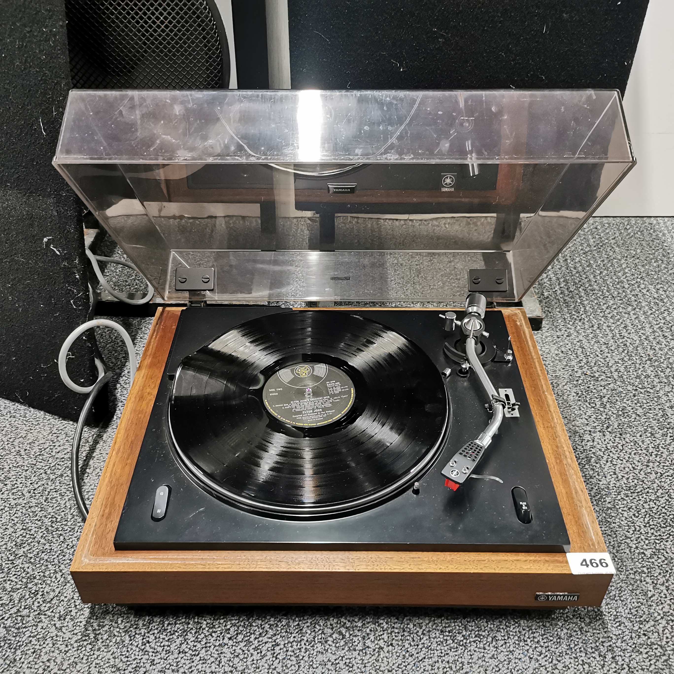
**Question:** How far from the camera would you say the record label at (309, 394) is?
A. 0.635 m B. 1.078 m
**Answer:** B

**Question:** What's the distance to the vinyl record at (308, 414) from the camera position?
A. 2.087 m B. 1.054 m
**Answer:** B

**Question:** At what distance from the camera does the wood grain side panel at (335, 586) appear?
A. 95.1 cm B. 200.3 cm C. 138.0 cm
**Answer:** A

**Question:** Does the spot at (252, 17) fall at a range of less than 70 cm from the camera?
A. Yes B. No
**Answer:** B

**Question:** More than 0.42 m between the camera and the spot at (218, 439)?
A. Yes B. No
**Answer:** A

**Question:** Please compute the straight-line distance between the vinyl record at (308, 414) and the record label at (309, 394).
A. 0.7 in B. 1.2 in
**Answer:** B

